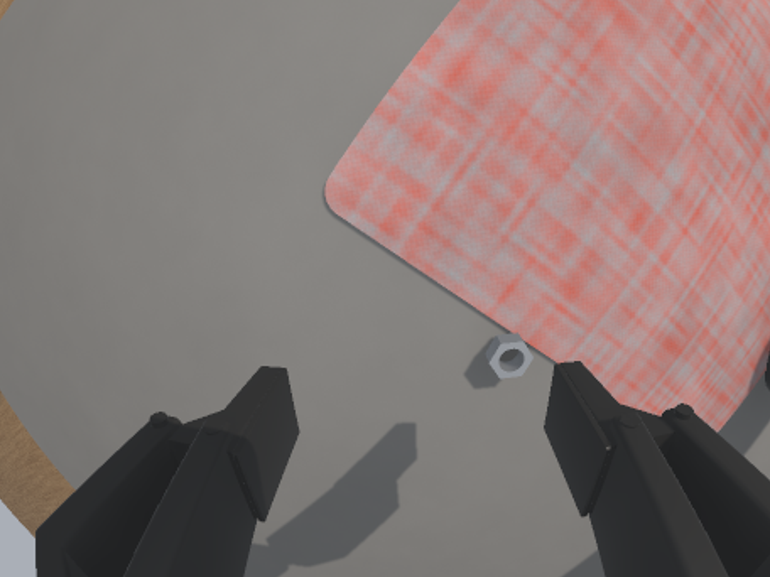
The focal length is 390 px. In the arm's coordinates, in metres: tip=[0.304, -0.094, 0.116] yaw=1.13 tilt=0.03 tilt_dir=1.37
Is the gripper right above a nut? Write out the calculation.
Nut: pixel (512, 365)
Where the gripper would land: (416, 328)
Error right in the picture ≈ 0.039 m
Error up in the picture ≈ -0.016 m
Picture right, in the arm's axes = (cos(yaw), sin(yaw)) = (cos(1.13), sin(1.13)) = (0.427, 0.904)
Picture up, in the arm's axes = (-sin(yaw), cos(yaw)) = (-0.904, 0.427)
Move = error right * picture right + error up * picture up = 0.039 * (0.427, 0.904) + (-0.016) * (-0.904, 0.427) = (0.031, 0.028) m
Goal = tip + move = (0.304, -0.094) + (0.031, 0.028) = (0.335, -0.066) m
Length of the move = sqrt(0.031^2 + 0.028^2) = 0.042 m
Lined up (within 0.02 m)? 0.042 >= 0.02, so no
